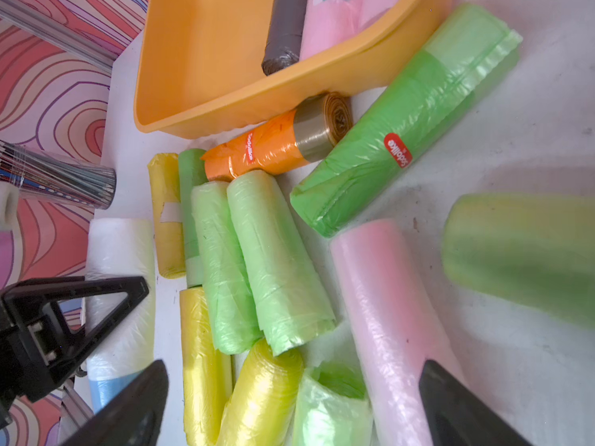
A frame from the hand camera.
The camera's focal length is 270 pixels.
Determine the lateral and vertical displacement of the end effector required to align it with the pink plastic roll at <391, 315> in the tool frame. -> Right by 53 mm and down by 21 mm.
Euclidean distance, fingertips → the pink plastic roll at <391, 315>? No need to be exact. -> About 75 mm.
